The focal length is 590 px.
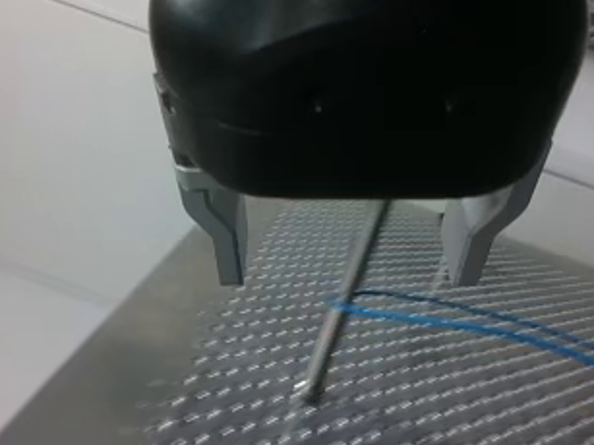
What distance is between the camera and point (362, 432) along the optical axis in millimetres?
338

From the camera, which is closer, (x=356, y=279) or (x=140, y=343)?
(x=356, y=279)

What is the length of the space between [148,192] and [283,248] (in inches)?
35.05

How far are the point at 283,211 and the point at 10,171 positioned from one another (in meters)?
1.030

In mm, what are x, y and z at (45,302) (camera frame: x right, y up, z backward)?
(-607, -194, -1426)

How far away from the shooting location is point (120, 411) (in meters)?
0.297

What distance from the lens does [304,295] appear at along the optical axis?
467 millimetres

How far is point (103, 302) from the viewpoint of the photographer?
1483 mm

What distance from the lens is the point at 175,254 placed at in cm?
46.2

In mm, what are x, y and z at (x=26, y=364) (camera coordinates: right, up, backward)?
(-561, -295, -1221)

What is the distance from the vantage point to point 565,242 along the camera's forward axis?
1225mm

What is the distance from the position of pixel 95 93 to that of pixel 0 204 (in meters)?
0.393

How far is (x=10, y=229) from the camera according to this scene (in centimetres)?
145.9

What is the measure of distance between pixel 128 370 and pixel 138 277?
3.799 feet

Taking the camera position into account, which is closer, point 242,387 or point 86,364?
point 86,364

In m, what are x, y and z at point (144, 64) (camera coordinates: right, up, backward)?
(-0.319, 0.329, -1.249)

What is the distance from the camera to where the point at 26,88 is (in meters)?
1.317

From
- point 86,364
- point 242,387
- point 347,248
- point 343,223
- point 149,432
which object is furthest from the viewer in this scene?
point 343,223

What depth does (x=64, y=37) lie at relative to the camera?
1258mm

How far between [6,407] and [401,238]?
2.825 feet

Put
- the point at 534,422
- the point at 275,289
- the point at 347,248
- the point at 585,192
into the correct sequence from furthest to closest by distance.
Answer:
the point at 585,192 > the point at 347,248 > the point at 275,289 > the point at 534,422

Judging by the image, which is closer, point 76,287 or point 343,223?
point 343,223

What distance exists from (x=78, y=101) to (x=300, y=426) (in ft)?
3.787
